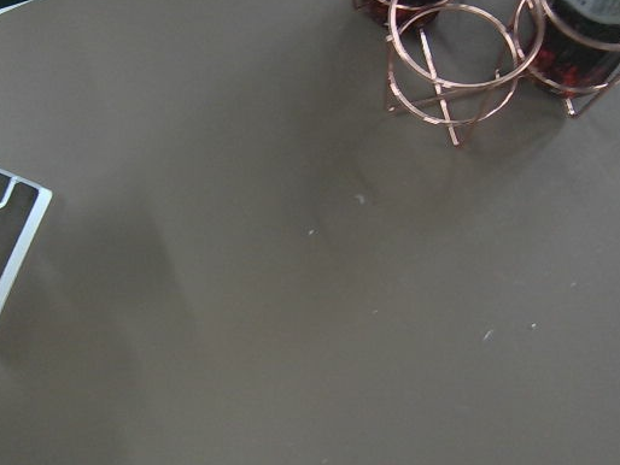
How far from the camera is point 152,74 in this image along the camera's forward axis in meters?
0.454

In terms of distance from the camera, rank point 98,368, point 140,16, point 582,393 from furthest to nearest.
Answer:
1. point 140,16
2. point 98,368
3. point 582,393

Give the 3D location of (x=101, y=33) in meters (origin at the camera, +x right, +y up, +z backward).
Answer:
(-0.169, 0.162, -0.464)

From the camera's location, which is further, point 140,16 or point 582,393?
point 140,16

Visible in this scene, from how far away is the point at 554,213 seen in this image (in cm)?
40.9

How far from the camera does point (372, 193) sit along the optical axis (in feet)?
1.390

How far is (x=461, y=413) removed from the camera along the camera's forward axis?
1.289 ft

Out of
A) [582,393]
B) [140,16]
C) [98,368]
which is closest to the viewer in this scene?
[582,393]

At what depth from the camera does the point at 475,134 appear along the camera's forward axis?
0.424 m

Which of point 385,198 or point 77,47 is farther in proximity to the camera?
point 77,47

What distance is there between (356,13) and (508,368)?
294 mm

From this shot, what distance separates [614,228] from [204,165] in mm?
309

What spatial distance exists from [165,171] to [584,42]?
30.3cm

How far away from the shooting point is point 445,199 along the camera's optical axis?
0.418 m

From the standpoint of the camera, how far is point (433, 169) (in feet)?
1.387

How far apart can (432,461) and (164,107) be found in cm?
33.4

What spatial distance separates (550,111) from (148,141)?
0.309 metres

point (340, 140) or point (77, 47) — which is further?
point (77, 47)

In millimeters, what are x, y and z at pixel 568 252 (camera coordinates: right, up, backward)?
(188, -14, -404)

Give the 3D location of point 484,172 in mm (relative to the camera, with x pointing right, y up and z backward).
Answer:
(130, 45, -419)

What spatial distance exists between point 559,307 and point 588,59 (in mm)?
170

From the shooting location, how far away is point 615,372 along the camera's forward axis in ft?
1.275

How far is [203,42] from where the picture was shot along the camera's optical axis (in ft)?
1.492
